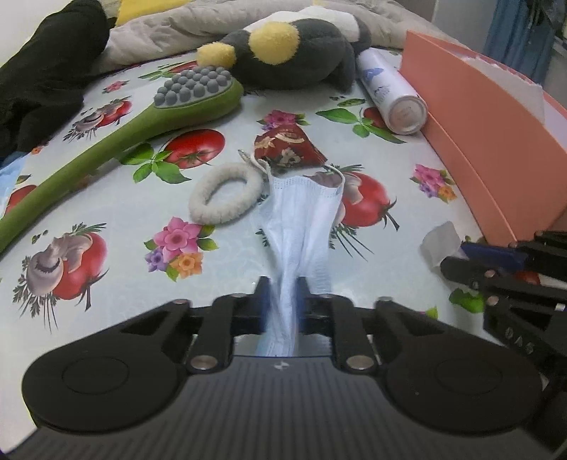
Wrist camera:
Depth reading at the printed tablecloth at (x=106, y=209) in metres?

It's roughly 0.209 m from the lens.

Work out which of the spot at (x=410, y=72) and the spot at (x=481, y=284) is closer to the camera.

The spot at (x=481, y=284) sits closer.

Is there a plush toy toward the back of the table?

Yes, there is.

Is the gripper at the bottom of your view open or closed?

It looks nearly closed, with only a narrow gap between its two tips.

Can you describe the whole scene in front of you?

I'm looking at a table covered with a cloth printed with vegetables and flowers, with black gripper parts at the bottom of my view and another black mechanical part at the right. On the table are a pale cloth-like item with loops, a fuzzy white ring, a small reddish-brown packet, a long green handle with a bumpy grey head, and a white cylinder. A plush toy sits at the back, and an orange box stands on the right.

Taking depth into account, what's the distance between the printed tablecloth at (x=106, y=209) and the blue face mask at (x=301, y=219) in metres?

My estimate is 0.180 m.

